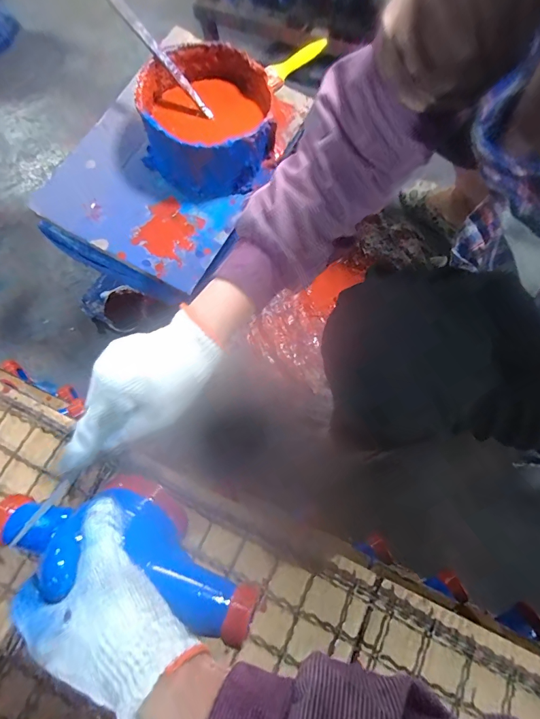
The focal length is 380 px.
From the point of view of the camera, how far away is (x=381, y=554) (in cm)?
48.3

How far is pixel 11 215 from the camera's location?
33.42 inches

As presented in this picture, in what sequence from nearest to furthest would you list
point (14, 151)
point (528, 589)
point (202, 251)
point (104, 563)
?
point (104, 563), point (202, 251), point (528, 589), point (14, 151)

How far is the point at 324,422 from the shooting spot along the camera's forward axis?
659 mm

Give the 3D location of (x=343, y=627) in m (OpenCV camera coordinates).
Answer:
(0.064, 0.233, 0.331)

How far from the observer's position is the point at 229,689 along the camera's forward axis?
209mm

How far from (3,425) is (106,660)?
0.908ft

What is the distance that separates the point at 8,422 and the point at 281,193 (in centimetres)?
35.8

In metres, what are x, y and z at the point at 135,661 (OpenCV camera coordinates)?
(-0.076, 0.170, 0.214)

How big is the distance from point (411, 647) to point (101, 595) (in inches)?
10.38

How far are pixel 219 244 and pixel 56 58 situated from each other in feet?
3.284

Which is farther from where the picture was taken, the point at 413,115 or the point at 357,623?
the point at 357,623

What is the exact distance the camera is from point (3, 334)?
29.79 inches

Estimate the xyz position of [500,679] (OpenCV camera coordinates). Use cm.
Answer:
(18.9, 26.3, 31.3)

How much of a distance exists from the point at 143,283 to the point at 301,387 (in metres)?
0.316

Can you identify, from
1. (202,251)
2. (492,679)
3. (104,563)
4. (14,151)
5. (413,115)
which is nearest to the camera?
(104,563)

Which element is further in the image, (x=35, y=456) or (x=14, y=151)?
(x=14, y=151)

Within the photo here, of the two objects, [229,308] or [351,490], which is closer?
[229,308]

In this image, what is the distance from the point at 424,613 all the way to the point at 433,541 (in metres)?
0.360

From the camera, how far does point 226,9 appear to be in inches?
32.26

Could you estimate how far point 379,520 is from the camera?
0.650 m

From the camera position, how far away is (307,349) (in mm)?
702

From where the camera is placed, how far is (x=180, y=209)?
0.535 meters
